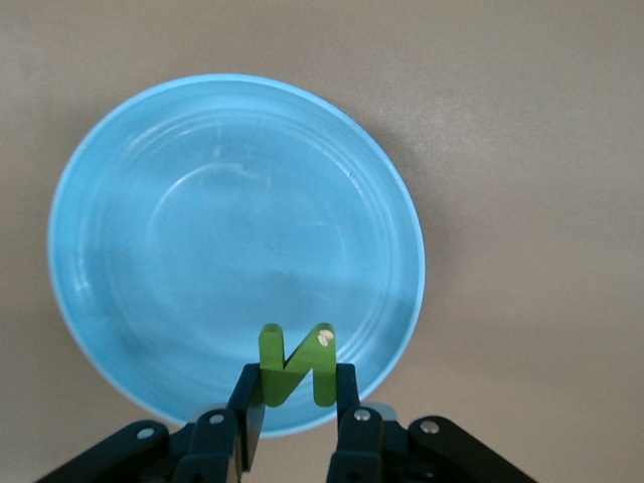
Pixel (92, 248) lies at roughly 0.214 metres from the camera.
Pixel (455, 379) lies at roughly 0.239 metres from the camera.
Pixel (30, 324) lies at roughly 0.243 metres from the camera.
